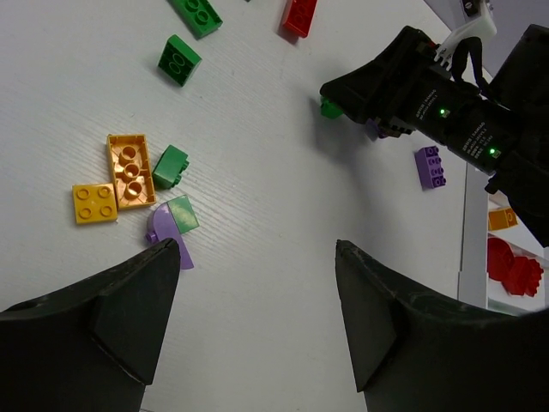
Sweeping the green lego at x=180, y=60 farther from the purple brick at x=427, y=159: fingers go on which side of the green lego at x=180, y=60, left or right, in the camera view? Answer: right
Suppose the purple brick at x=427, y=159 gets bumped leftward in the photo. Does that move it toward the centre? Answer: yes
Suppose the green brick at x=180, y=206 and the purple brick at x=427, y=159 traded spots. Would the green brick at x=180, y=206 then be farther from the camera than the purple brick at x=427, y=159? Answer: yes
Suppose a radar at the camera lens pinged once. Would the echo off the purple brick at x=427, y=159 arrive after the echo off the green lego at x=180, y=60? Answer: yes
If this photo were cropped to just its left half, would most of the green lego at x=180, y=60 survive the crop? Answer: yes
Which side of the gripper, from the camera's view, would an incorrect description put the green brick at x=180, y=206 on, right or left? Answer: right
